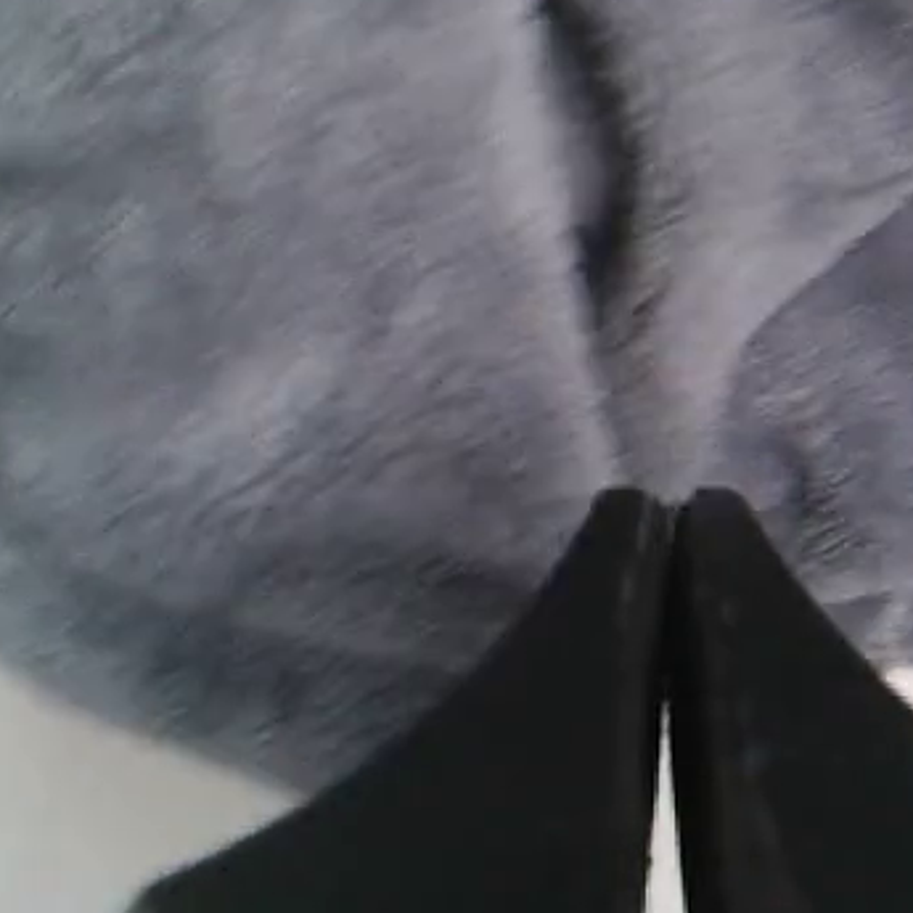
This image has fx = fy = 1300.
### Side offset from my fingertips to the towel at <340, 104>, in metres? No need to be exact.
0.04 metres left or so.

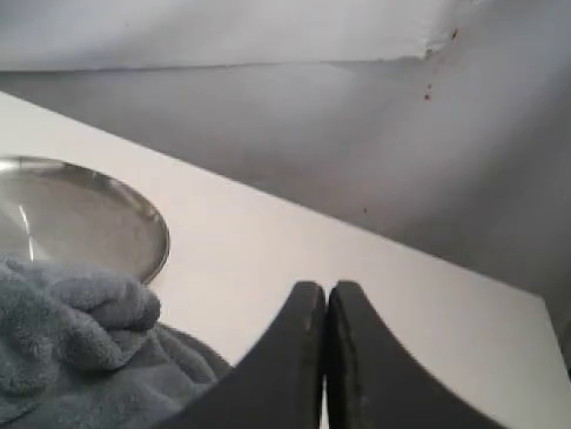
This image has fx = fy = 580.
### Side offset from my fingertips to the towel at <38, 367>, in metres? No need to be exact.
0.17 metres left or so.

